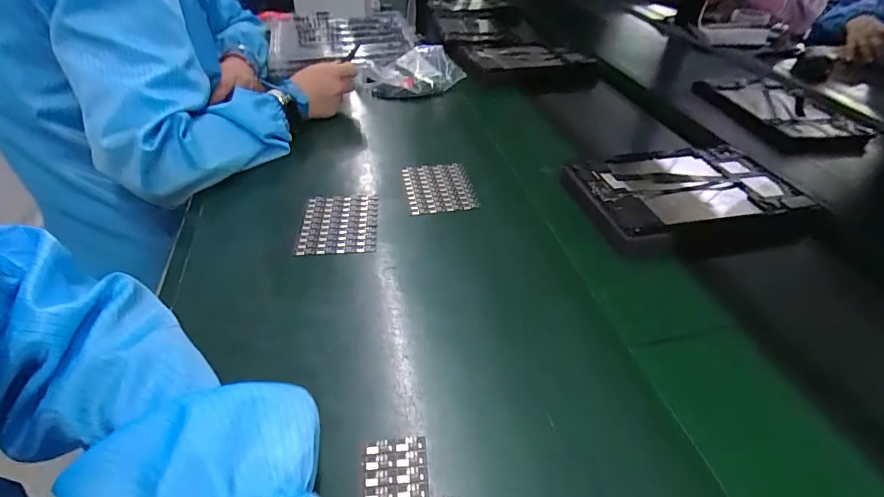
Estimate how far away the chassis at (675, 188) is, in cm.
53.3
